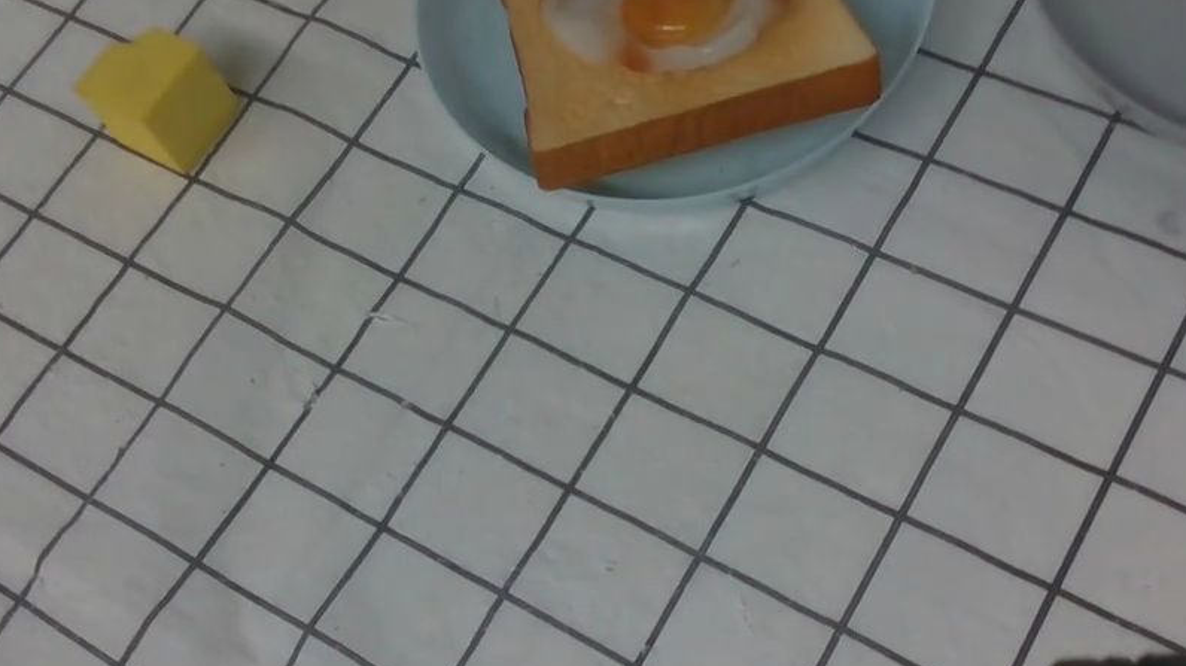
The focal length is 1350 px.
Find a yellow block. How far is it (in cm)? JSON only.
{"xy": [163, 100], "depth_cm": 49.2}
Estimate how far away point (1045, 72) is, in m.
0.472
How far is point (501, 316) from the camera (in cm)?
46.9
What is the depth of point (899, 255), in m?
0.452
